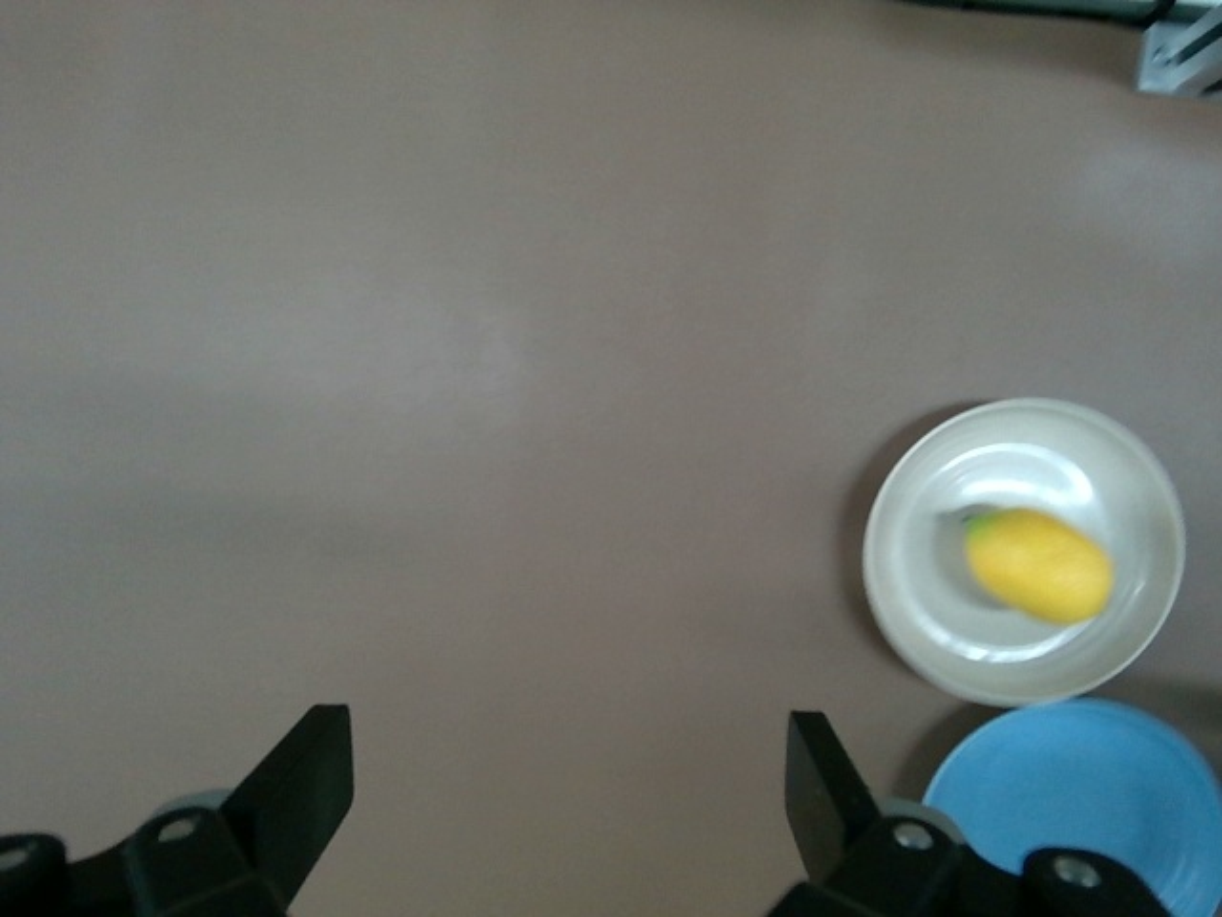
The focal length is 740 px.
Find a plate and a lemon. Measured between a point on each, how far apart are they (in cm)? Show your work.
Plate: at (1062, 459), depth ~ 47.7 cm
Lemon: at (1033, 562), depth ~ 43.1 cm
Gap in the image plane ~ 7.6 cm
Depth gap = 47.7 - 43.1 = 4.6 cm
Total distance = sqrt(gap in the image plane**2 + depth gap**2) = sqrt(7.6**2 + 4.6**2) = 8.9 cm
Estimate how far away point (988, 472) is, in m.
0.483
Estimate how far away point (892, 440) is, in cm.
49.6
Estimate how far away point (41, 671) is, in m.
0.547
